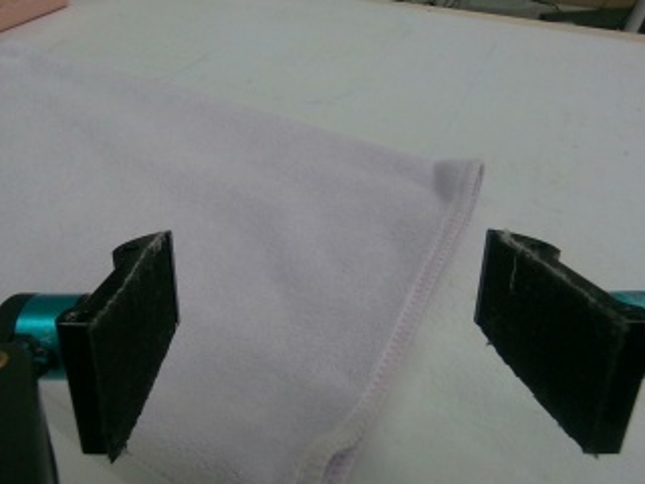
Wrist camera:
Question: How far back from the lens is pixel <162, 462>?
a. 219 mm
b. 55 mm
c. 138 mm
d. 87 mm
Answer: c. 138 mm

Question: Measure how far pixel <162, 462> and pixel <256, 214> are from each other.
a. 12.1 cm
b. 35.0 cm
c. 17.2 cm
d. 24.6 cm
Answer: a. 12.1 cm

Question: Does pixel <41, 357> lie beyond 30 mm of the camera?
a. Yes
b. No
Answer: a. Yes

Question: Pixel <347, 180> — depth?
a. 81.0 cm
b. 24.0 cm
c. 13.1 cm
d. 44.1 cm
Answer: b. 24.0 cm

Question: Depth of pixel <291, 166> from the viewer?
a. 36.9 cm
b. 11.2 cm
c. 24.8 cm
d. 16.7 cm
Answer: c. 24.8 cm

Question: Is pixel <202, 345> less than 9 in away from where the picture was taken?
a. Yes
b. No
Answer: a. Yes

